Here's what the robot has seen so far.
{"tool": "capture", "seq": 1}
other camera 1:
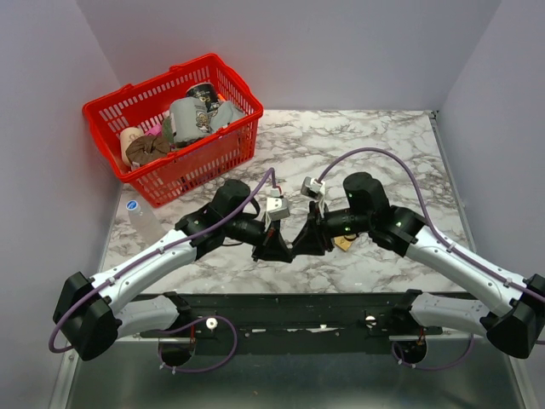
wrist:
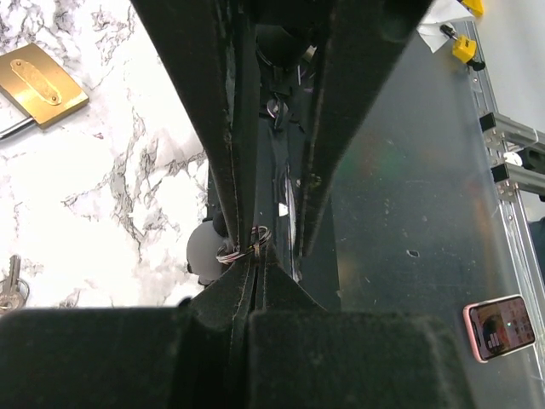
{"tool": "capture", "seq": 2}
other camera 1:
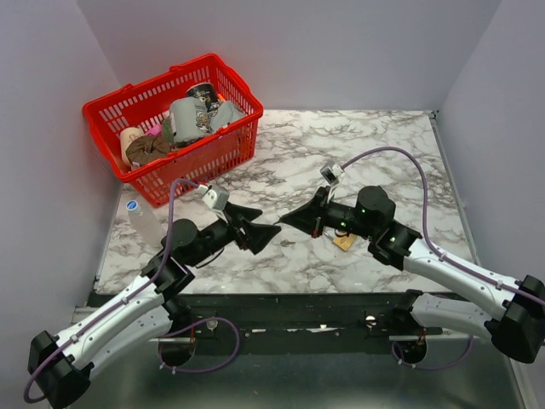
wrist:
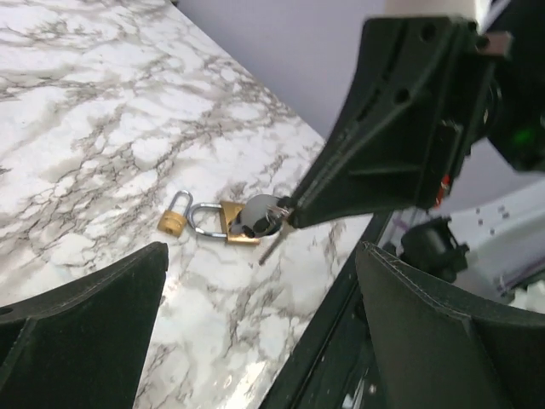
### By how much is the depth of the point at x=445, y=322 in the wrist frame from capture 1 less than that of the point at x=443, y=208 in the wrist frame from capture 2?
29.4 cm

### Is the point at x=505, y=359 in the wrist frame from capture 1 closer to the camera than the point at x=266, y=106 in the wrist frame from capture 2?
Yes

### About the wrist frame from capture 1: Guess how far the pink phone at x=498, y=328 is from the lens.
49.3 cm

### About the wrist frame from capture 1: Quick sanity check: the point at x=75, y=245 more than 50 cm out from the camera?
No

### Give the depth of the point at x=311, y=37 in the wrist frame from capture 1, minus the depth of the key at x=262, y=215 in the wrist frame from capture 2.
18.9 cm

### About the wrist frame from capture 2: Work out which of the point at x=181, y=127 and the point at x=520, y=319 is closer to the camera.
The point at x=520, y=319

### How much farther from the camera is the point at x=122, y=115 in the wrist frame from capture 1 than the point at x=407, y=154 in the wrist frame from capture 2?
14.4 cm

